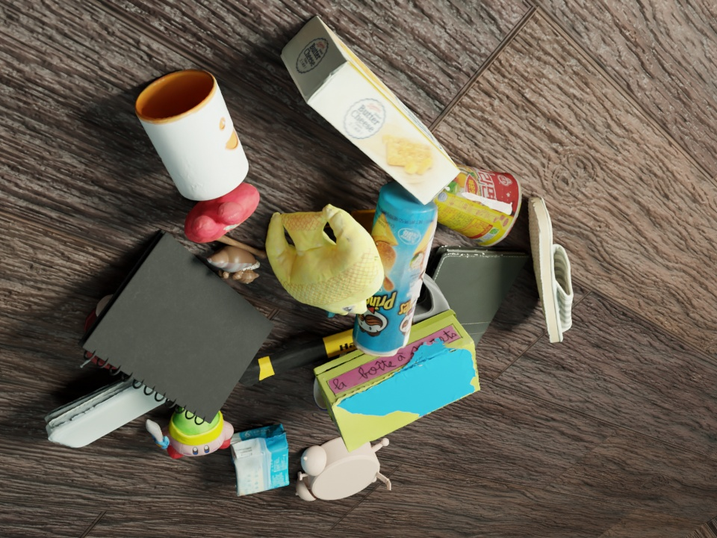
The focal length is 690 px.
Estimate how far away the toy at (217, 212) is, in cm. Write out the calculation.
Opposite edges: (186, 235), (256, 188)
Physical size: about 9.2 cm
Apparent size = sqrt((256 - 186)^2 + (235 - 188)^2) = 84 px
Distance = focal length * physical size / apparent size = 690 * 9.2 / 84 = 75.6 cm
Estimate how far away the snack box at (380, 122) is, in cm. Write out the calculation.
Opposite edges: (291, 39), (441, 191)
Physical size: about 22.7 cm
Apparent size = sqrt((441 - 291)^2 + (191 - 39)^2) = 214 px
Distance = focal length * physical size / apparent size = 690 * 22.7 / 214 = 73.2 cm
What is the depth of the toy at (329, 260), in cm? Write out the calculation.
Opposite edges: (267, 259), (380, 259)
Physical size: about 13.6 cm
Apparent size = 380 - 267 = 113 px
Distance = focal length * physical size / apparent size = 690 * 13.6 / 113 = 83.0 cm
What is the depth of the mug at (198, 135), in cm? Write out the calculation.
Opposite edges: (164, 75), (225, 195)
Physical size: about 13.5 cm
Apparent size = sqrt((225 - 164)^2 + (195 - 75)^2) = 135 px
Distance = focal length * physical size / apparent size = 690 * 13.5 / 135 = 69.0 cm
